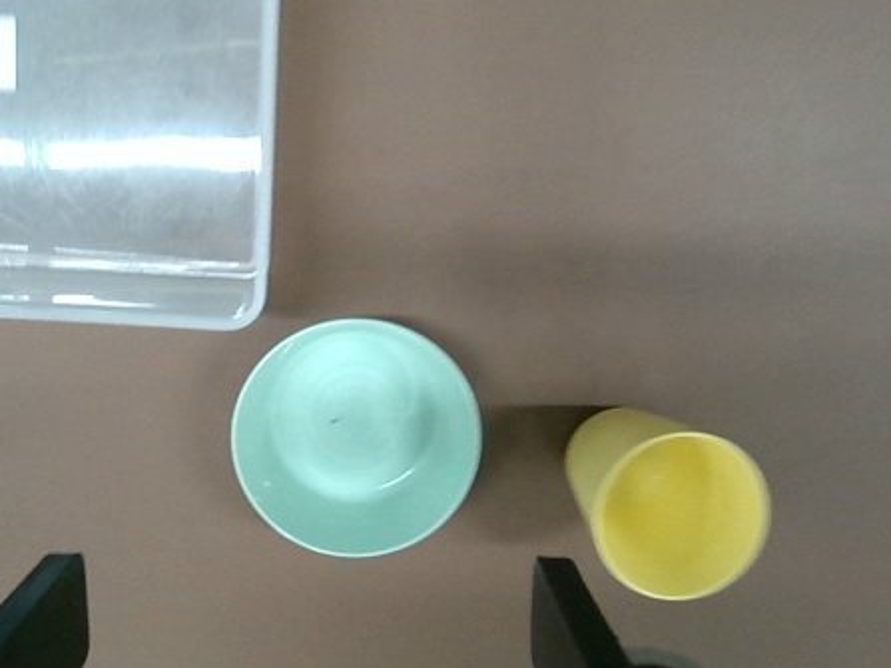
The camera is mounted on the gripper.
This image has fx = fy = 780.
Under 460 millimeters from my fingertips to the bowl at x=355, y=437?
yes
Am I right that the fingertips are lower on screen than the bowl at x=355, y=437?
yes
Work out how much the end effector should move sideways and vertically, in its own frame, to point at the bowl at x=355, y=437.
right by 9 millimeters and down by 28 millimeters
